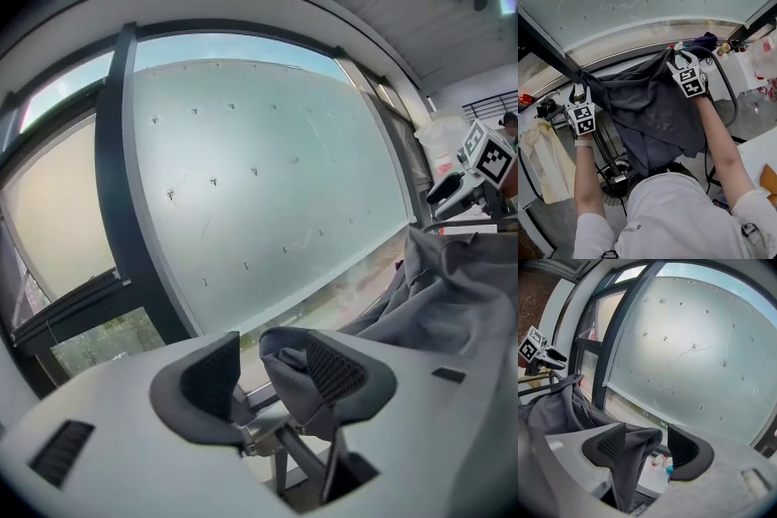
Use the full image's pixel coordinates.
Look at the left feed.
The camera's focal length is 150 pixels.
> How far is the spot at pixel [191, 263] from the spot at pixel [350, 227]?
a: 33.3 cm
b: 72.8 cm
b
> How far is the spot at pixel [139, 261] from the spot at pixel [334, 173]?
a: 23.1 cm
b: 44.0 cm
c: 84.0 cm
c
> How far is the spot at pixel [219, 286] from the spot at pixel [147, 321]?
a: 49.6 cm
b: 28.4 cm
b
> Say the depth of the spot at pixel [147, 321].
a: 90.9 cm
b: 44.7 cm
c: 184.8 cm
b
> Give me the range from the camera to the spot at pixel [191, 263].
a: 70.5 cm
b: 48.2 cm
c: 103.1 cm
b
